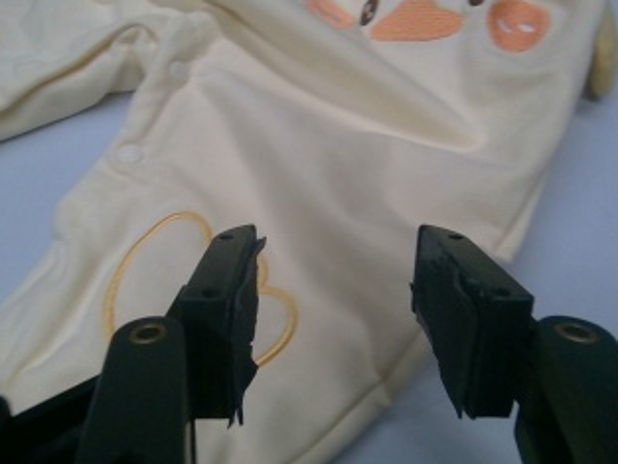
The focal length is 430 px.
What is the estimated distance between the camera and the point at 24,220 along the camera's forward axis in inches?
7.05

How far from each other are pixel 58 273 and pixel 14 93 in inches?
3.68

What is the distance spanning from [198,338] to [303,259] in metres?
0.081

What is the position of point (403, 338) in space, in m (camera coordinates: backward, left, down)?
(-0.125, -0.027, 0.031)

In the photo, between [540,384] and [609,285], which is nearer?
[540,384]

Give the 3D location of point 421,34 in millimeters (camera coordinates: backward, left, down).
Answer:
(-200, -52, -92)

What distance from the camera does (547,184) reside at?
0.166 meters

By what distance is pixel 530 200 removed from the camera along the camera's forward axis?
0.154 metres

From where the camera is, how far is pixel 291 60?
0.195 meters

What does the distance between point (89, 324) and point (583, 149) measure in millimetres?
197

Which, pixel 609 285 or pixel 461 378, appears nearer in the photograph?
pixel 461 378

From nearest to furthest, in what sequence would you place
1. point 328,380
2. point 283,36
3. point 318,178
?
point 328,380, point 318,178, point 283,36

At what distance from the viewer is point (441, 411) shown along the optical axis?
5.20 inches

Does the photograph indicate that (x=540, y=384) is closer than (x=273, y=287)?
Yes

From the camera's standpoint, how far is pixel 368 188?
165 millimetres

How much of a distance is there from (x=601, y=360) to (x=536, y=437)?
1.5 cm

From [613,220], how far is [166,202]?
0.552 ft

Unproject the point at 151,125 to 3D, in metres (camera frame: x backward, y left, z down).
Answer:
(-0.189, 0.070, -0.047)

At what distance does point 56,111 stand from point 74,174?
0.124 ft

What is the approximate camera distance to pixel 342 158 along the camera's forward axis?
0.171 m

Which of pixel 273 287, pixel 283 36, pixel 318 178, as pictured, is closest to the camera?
pixel 273 287

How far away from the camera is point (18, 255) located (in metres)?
0.171

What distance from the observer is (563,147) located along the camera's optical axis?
6.84 inches
